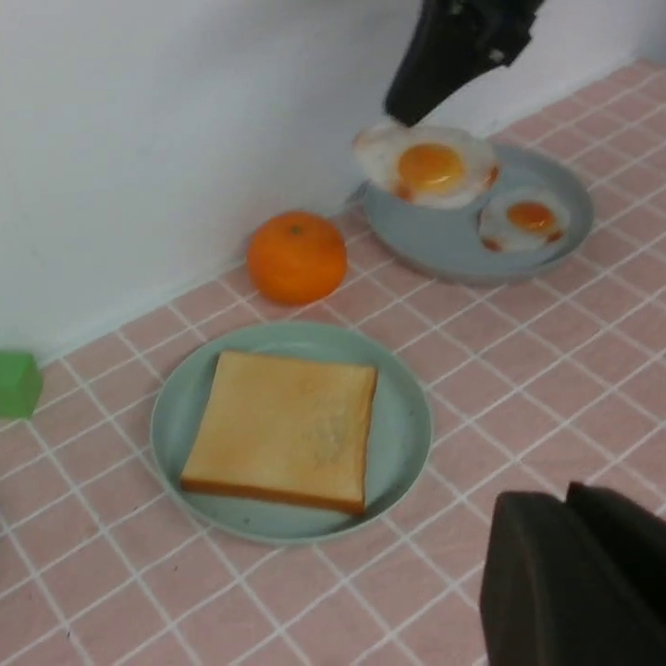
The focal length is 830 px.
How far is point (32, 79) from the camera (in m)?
0.509
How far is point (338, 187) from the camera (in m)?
0.737
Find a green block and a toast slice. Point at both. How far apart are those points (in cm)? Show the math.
Green block: at (6, 377), depth ~ 58.6 cm
Toast slice: at (285, 422), depth ~ 54.9 cm
Gap in the image plane ~ 19.5 cm
Depth gap = 58.6 - 54.9 = 3.7 cm
Straight-line distance = sqrt(gap in the image plane**2 + depth gap**2) = sqrt(19.5**2 + 3.7**2) = 19.8 cm
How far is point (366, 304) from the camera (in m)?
0.664
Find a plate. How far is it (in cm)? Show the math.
Pixel: (273, 524)
Edge pixels: (153, 449), (430, 416)
Apparent span = sqrt((430 - 153)**2 + (449 - 416)**2) = 279 px
Physical span ~ 19.0 cm
Depth = focal length * physical span / apparent span = 830 * 19.0 / 279 = 56.5 cm
